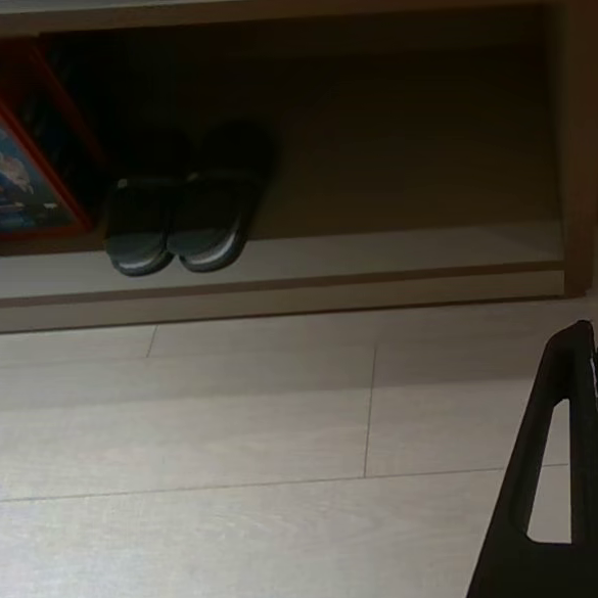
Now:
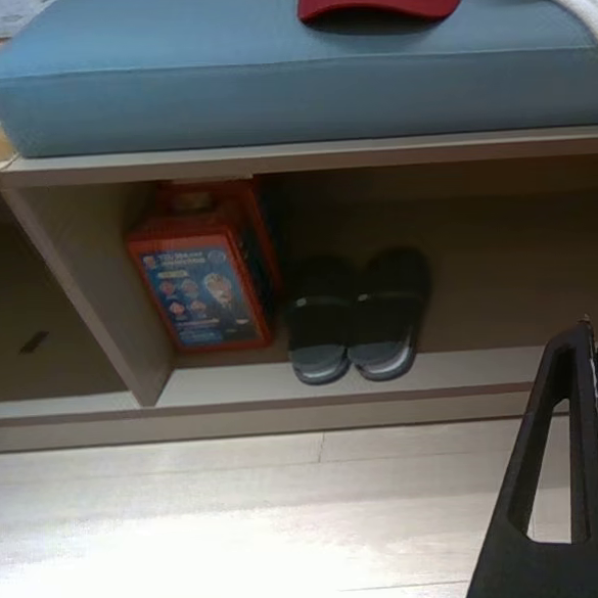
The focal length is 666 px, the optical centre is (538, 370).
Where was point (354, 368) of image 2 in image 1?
[177, 258]
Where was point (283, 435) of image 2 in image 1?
[114, 329]
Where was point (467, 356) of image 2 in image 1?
[301, 244]
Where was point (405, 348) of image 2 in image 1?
[230, 235]
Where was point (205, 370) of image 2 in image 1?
[20, 259]
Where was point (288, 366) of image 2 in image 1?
[105, 255]
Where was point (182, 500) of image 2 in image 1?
[4, 397]
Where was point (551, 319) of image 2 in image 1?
[398, 202]
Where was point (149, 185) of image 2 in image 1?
out of view
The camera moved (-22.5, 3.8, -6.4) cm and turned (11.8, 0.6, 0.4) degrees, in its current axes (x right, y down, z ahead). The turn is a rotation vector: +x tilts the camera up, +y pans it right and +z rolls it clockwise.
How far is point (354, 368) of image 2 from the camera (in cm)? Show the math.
Match in image 1: (177, 258)
Lens distortion: small
Corrected for the turn = (177, 258) rotated by (-11.8, -0.6, -0.4) degrees = (172, 398)
Disparity in x = 172 − 354 = -182 px
Pixels from centre = 172 − 538 = -366 px
Depth = (focal length × move right − pixels from centre × move ahead) / disparity = (666 × (-22.5) − (-366) × (-6.4)) / (-182) = (-14985 − 2342.4) / (-182) = -17327.4 / (-182) = 95.2 cm
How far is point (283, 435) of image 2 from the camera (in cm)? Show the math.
Match in image 1: (114, 329)
Lens distortion: too large to triangulate
Depth ≈ 95.4 cm
